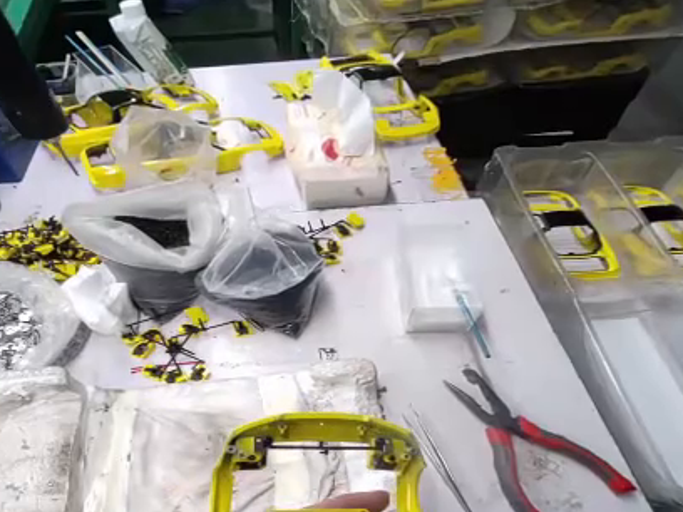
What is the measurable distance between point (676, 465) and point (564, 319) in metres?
0.230

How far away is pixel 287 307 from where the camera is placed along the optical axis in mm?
461

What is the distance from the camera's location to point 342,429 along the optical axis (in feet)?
0.748

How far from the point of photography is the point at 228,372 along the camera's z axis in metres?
0.424

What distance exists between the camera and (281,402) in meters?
0.388

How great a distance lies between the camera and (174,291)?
47.2cm

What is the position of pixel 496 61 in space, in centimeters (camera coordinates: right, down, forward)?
(28.0, -45.7, 119.3)

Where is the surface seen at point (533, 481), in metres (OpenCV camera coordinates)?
(0.144, 0.218, 0.362)

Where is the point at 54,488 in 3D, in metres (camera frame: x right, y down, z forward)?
(-0.194, 0.203, 0.300)

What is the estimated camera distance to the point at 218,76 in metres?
2.996

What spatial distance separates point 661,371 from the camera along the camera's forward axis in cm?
62.0

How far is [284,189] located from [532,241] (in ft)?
1.047

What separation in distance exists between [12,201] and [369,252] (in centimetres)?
43.5

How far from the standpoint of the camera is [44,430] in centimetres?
33.8

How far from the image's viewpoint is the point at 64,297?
448 mm
